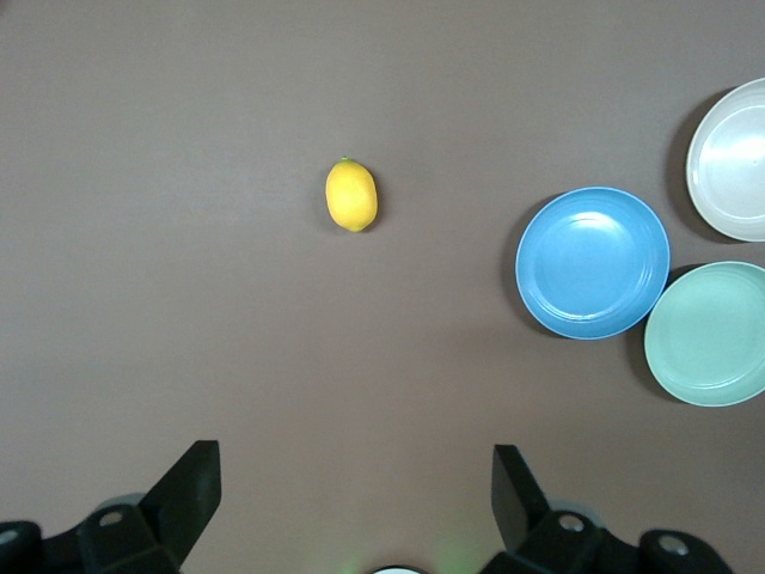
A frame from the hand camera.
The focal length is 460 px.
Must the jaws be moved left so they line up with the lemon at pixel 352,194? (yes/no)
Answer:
yes
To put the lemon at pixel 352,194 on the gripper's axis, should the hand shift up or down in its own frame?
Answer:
up
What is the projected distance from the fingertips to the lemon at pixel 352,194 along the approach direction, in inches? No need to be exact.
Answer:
16
